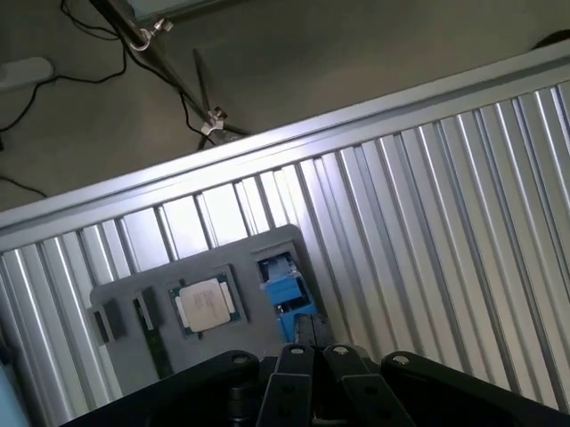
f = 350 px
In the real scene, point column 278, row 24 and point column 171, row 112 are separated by 45.5 cm, point to point.
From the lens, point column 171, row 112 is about 115.1 cm away.
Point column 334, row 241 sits 33.3 cm from the camera.
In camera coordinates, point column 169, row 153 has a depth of 115.0 cm.
